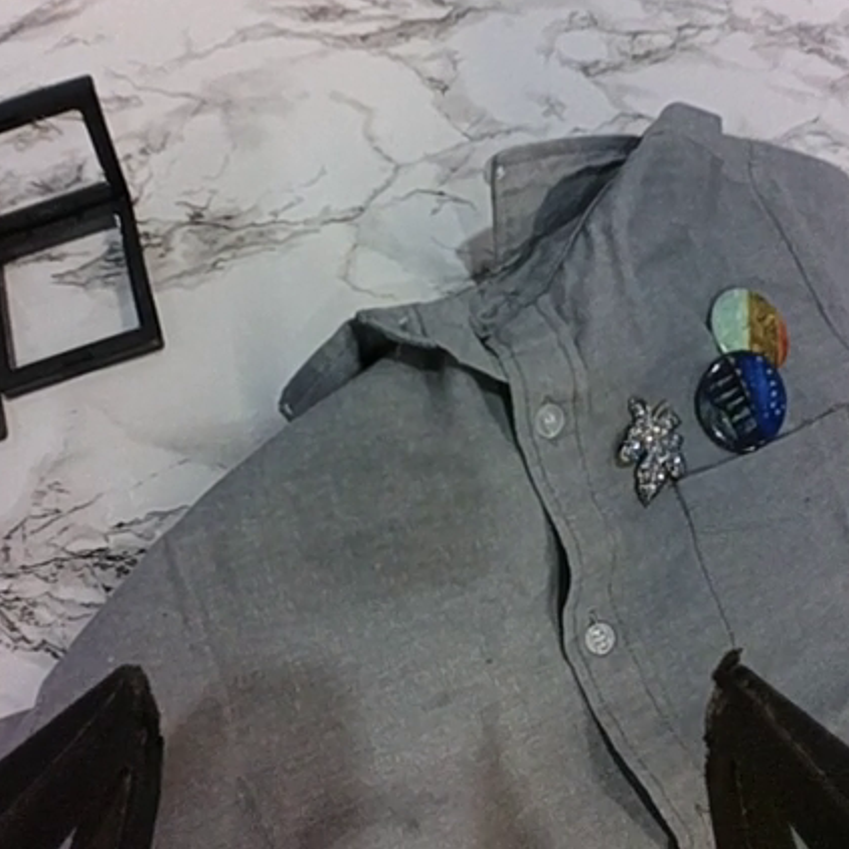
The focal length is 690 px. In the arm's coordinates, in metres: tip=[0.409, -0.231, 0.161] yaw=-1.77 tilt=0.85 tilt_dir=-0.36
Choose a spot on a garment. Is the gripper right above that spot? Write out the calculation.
Garment: pixel (421, 634)
Spot straight below the gripper: (364, 671)
Offset right in the image ≈ 0.019 m
Offset up in the image ≈ 0.012 m
Image right, in the arm's axes = (cos(yaw), sin(yaw)) = (cos(-1.77), sin(-1.77)) = (-0.198, -0.980)
Image up, in the arm's axes = (-sin(yaw), cos(yaw)) = (0.980, -0.198)
Move = offset right × image right + offset up × image up = 0.019 × (-0.198, -0.980) + 0.012 × (0.980, -0.198) = (0.008, -0.021) m
Goal = tip + move = (0.409, -0.231) + (0.008, -0.021) = (0.417, -0.252) m
Length of the move = √(0.008² + (-0.021)²) = 0.022 m
Lined up (within 0.02 m)? 0.022 ≥ 0.02, so no
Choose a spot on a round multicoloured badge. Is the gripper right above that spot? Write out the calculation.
Round multicoloured badge: pixel (747, 322)
Spot straight below the gripper: (364, 671)
Offset right in the image ≈ 0.172 m
Offset up in the image ≈ 0.145 m
Image right, in the arm's axes = (cos(yaw), sin(yaw)) = (cos(-1.77), sin(-1.77)) = (-0.198, -0.980)
Image up, in the arm's axes = (-sin(yaw), cos(yaw)) = (0.980, -0.198)
Move = offset right × image right + offset up × image up = 0.172 × (-0.198, -0.980) + 0.145 × (0.980, -0.198) = (0.108, -0.197) m
Goal = tip + move = (0.409, -0.231) + (0.108, -0.197) = (0.517, -0.428) m
Length of the move = √(0.108² + (-0.197)²) = 0.225 m
Lined up (within 0.02 m)? 0.225 ≥ 0.02, so no
